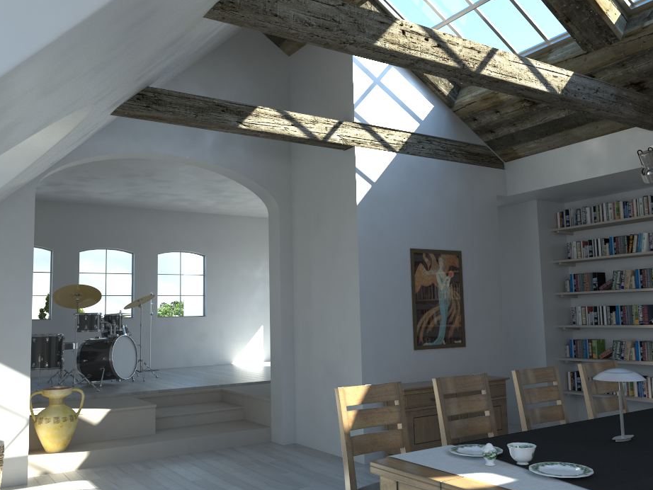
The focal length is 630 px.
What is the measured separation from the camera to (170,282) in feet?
38.8

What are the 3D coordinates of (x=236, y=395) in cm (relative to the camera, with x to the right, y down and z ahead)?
(-114, 191, 794)

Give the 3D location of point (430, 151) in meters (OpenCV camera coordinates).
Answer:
(1.14, -1.03, 6.89)

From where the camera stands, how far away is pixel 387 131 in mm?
6570

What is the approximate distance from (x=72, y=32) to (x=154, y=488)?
444cm

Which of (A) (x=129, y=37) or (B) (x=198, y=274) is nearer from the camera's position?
(A) (x=129, y=37)

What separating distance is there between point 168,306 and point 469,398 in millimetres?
8583

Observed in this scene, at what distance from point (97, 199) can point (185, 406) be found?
4.43m

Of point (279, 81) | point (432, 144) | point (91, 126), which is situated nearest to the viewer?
point (91, 126)

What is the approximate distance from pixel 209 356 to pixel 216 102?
7421 mm

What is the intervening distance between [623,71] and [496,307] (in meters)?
2.82

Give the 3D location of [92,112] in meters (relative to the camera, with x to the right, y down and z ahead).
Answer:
(-1.51, -0.86, 4.04)

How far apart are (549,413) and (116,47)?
3706 mm

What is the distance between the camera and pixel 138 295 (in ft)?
37.3

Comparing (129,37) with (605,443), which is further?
(605,443)

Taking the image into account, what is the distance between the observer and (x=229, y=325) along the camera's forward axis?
12286 mm

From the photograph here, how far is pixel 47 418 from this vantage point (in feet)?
19.4

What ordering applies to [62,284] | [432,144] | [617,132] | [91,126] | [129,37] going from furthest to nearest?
[62,284], [432,144], [617,132], [91,126], [129,37]

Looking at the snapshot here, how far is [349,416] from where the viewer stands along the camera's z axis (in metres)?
3.54

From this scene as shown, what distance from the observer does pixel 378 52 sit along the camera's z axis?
4.08 m

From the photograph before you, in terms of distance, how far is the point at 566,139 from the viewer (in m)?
6.73

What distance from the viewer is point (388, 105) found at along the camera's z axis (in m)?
6.59

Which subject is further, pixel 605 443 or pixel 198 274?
pixel 198 274
